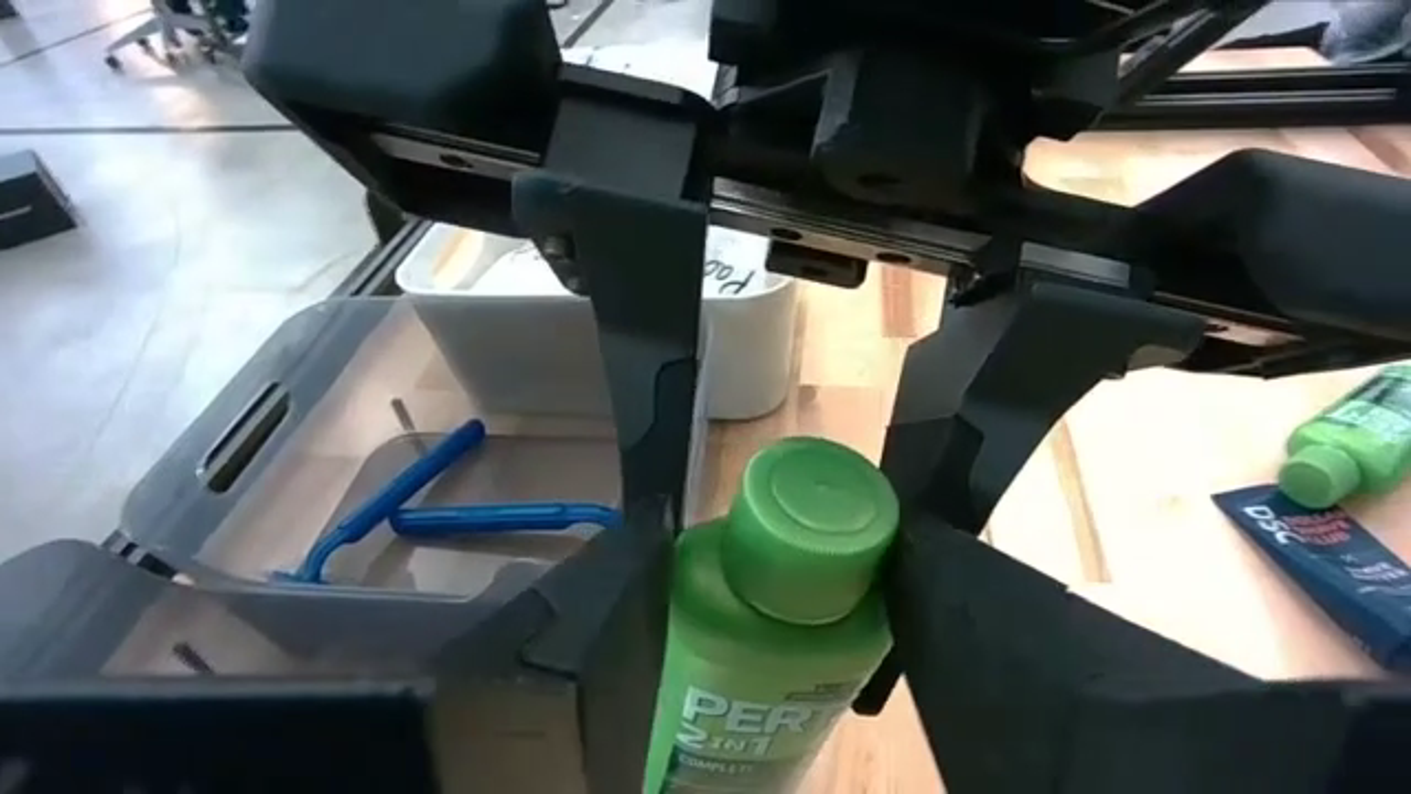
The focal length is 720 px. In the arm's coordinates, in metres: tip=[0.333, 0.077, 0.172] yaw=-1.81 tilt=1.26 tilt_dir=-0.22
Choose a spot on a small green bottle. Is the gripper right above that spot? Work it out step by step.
Small green bottle: pixel (777, 640)
Going straight down, the gripper lands at: (777, 529)
Offset right in the picture ≈ -0.001 m
Offset up in the picture ≈ -0.016 m
Picture right, in the arm's axes = (cos(yaw), sin(yaw)) = (cos(-1.81), sin(-1.81)) = (-0.237, -0.972)
Picture up, in the arm's axes = (-sin(yaw), cos(yaw)) = (0.972, -0.237)
Move = offset right · picture right + offset up · picture up = -0.001 · (-0.237, -0.972) + (-0.016) · (0.972, -0.237) = (-0.015, 0.005) m
Goal = tip + move = (0.333, 0.077) + (-0.015, 0.005) = (0.318, 0.082) m
Length of the move = √((-0.015)² + 0.005²) = 0.016 m
Lined up (within 0.02 m)? 0.016 < 0.02, so yes
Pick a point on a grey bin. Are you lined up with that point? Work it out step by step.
Grey bin: pixel (223, 475)
Going straight down, the gripper lands at: (777, 529)
Offset right in the picture ≈ -0.217 m
Offset up in the picture ≈ 0.134 m
Picture right, in the arm's axes = (cos(yaw), sin(yaw)) = (cos(-1.81), sin(-1.81)) = (-0.237, -0.972)
Picture up, in the arm's axes = (-sin(yaw), cos(yaw)) = (0.972, -0.237)
Move = offset right · picture right + offset up · picture up = -0.217 · (-0.237, -0.972) + 0.134 · (0.972, -0.237) = (0.182, 0.179) m
Goal = tip + move = (0.333, 0.077) + (0.182, 0.179) = (0.515, 0.256) m
Length of the move = √(0.182² + 0.179²) = 0.255 m
Lined up (within 0.02 m)? 0.255 ≥ 0.02, so no
